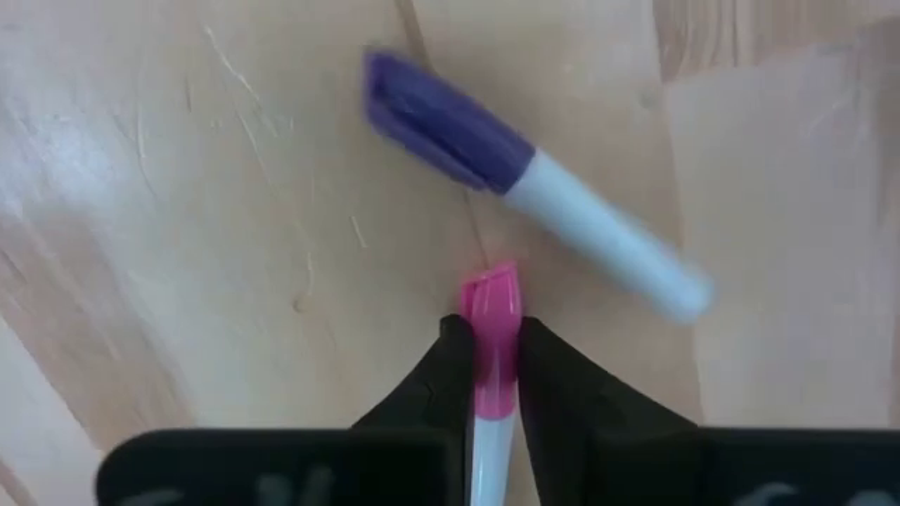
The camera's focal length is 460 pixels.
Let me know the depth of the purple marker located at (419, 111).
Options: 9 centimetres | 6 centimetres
9 centimetres
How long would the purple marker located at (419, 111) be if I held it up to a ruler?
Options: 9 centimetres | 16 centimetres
9 centimetres
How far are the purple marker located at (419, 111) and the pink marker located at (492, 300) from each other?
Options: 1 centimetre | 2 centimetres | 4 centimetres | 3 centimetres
4 centimetres
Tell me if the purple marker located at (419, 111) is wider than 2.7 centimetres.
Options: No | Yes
No
